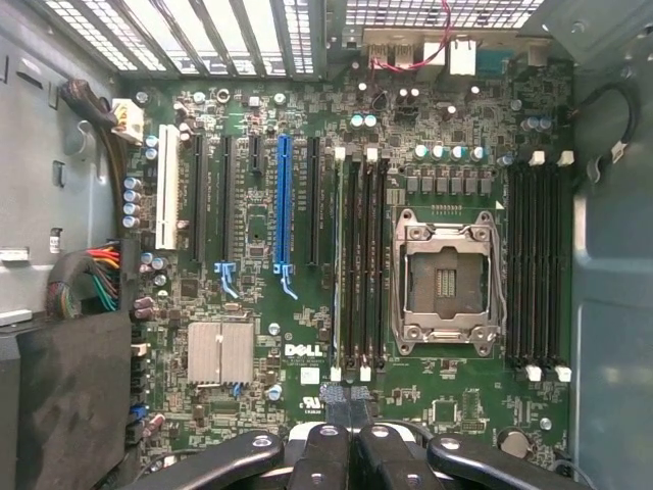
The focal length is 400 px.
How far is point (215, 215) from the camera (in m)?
0.288
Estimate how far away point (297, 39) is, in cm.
23.3
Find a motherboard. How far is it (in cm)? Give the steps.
Location: (354, 235)
Edge pixels: (143, 256), (569, 263)
Span in the image = √((569 - 143)² + (263 - 256)²) = 426 px
Physical span ≈ 30.3 cm
Depth = focal length × physical span / span in the image = 400 × 30.3 / 426 = 28.5 cm
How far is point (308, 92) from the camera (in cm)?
29.1
